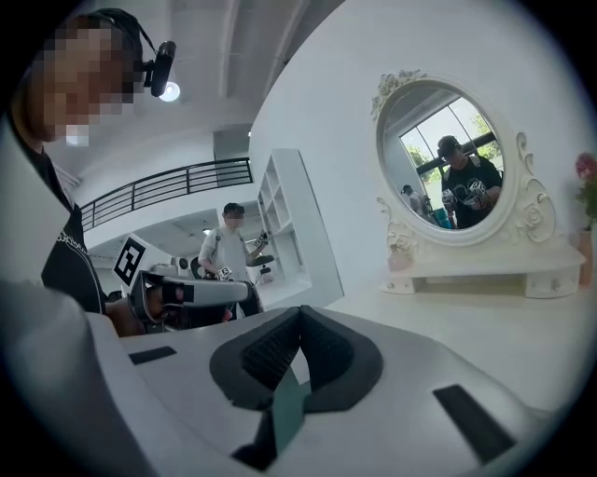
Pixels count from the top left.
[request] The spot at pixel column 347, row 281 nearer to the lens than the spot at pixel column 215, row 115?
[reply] Yes.
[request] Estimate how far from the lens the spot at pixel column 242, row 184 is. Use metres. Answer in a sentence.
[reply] I'd say 2.874m.
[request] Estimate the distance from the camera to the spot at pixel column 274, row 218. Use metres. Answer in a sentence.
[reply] It's roughly 1.574m from the lens.
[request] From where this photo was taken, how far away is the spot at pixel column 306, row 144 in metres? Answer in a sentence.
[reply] The camera is 1.009m from the spot at pixel column 306, row 144.
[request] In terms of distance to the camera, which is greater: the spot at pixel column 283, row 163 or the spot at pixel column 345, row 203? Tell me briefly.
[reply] the spot at pixel column 283, row 163
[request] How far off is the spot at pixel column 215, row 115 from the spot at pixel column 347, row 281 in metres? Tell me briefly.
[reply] Roughly 5.022m in a straight line.
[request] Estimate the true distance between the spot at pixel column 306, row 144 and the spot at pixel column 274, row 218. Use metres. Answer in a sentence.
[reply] I get 0.842m.
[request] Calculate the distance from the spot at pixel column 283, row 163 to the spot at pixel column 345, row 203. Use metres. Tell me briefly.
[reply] Close to 0.619m.
